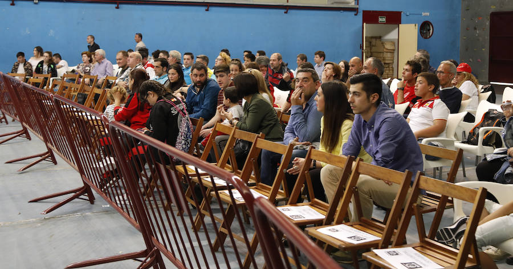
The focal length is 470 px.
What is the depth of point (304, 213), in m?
2.891
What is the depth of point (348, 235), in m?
2.549
